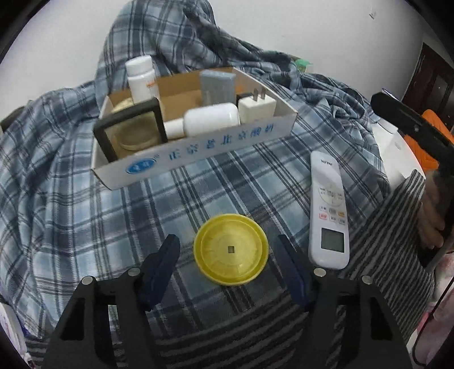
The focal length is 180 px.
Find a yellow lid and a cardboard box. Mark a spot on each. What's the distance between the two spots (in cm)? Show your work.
Yellow lid: pixel (230, 245), depth: about 13.5 cm
Cardboard box: pixel (180, 94), depth: about 27.7 cm
Gap across the image: about 23.8 cm
Depth gap = 27.7 - 13.5 = 14.2 cm
Total distance = sqrt(gap across the image^2 + depth gap^2) = sqrt(23.8^2 + 14.2^2) = 27.7 cm
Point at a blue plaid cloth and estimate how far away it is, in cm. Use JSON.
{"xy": [90, 238], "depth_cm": 13.1}
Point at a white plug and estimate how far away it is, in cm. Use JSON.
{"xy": [254, 108], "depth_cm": 17.9}
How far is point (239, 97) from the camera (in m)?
0.211
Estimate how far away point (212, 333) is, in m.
0.098
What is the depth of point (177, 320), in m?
0.103
